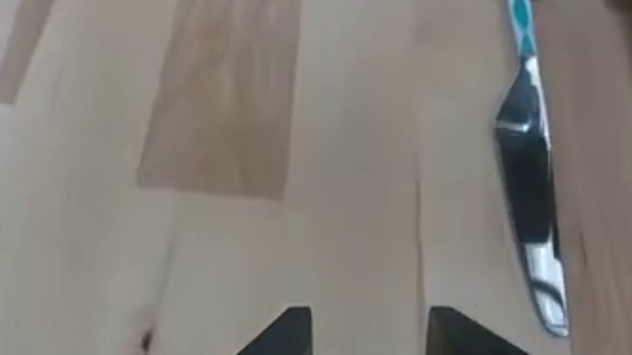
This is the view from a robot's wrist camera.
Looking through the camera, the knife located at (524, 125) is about 22 centimeters away.
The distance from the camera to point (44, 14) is 22 centimeters.
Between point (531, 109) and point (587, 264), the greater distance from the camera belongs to point (531, 109).
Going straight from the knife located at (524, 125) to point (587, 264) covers 6 centimeters.
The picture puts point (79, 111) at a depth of 20 centimeters.
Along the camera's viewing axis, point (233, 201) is 19 centimeters out.
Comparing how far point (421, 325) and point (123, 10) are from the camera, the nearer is point (421, 325).
